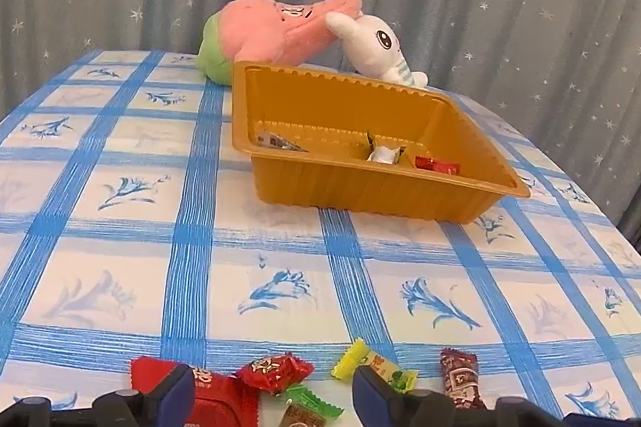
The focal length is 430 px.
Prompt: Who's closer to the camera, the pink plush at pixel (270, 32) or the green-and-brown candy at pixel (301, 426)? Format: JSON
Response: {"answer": "green-and-brown candy"}

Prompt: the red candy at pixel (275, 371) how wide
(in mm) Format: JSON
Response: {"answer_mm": 20}

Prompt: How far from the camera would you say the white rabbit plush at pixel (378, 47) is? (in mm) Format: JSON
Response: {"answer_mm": 500}

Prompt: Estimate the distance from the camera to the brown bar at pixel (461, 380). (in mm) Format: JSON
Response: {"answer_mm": 229}

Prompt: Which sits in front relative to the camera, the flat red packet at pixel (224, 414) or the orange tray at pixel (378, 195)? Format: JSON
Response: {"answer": "flat red packet"}

